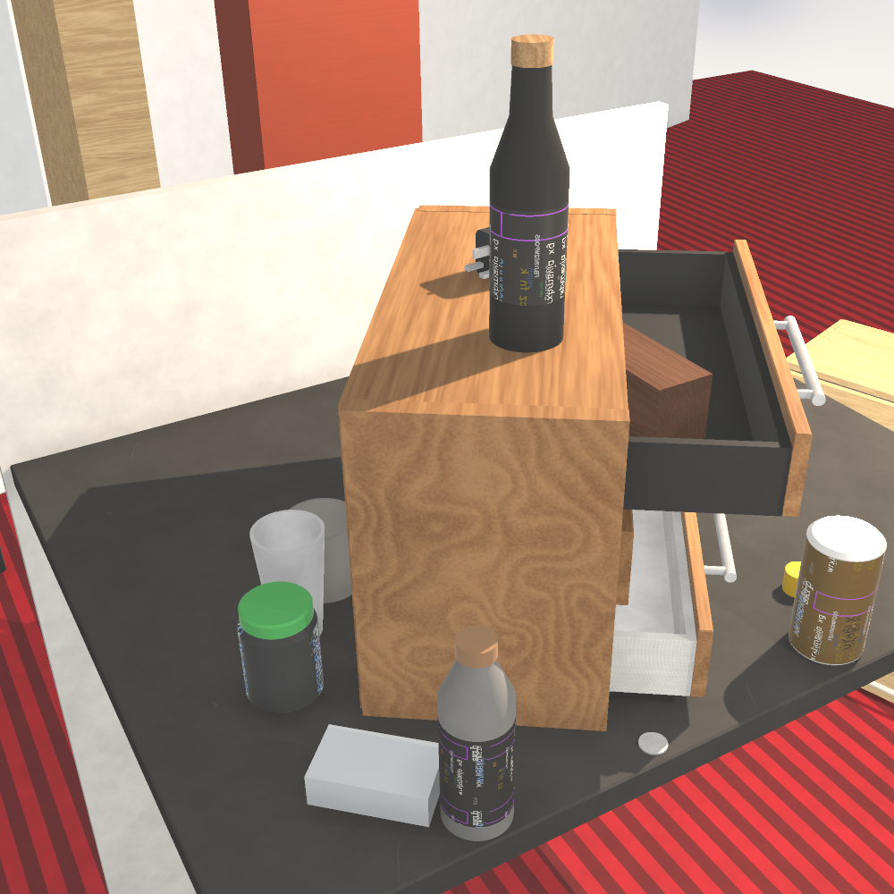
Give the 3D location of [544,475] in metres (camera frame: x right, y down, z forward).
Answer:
(0.071, 0.020, 0.824)

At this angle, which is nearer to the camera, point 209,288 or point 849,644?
point 849,644

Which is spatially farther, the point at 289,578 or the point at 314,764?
the point at 289,578

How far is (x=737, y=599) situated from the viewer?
1092 mm

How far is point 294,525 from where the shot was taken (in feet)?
3.406

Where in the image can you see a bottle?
(528, 209)

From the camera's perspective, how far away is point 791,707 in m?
0.979

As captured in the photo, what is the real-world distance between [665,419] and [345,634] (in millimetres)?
364

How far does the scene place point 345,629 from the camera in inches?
41.86

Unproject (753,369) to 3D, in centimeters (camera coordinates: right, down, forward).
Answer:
(26.0, -6.6, 96.0)

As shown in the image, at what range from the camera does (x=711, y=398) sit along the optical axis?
1.010 m

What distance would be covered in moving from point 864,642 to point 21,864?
1477 millimetres

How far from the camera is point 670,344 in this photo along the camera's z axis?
3.627ft

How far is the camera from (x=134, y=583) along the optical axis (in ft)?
3.708

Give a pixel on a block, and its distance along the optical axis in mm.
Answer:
[375,775], 868 mm

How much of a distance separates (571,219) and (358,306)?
0.401 metres

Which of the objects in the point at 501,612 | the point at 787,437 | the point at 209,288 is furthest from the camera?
the point at 209,288

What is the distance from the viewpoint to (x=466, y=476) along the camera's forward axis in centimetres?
83.1

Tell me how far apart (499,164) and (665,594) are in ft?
1.482
